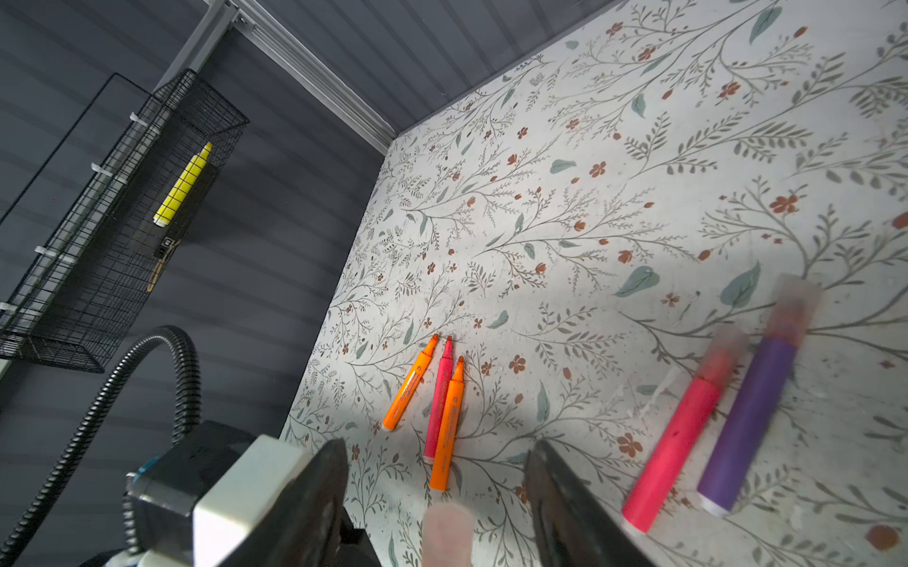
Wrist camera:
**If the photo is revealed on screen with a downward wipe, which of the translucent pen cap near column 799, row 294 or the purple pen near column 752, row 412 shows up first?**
The translucent pen cap

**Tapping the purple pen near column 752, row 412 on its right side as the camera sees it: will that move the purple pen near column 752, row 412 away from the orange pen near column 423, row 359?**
No

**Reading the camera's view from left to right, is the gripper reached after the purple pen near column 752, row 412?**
No

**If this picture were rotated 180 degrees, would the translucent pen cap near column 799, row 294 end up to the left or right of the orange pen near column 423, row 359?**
Left

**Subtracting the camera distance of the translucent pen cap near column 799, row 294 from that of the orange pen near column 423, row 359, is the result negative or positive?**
Positive

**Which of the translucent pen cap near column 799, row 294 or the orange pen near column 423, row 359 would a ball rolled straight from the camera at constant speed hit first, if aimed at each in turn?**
The translucent pen cap

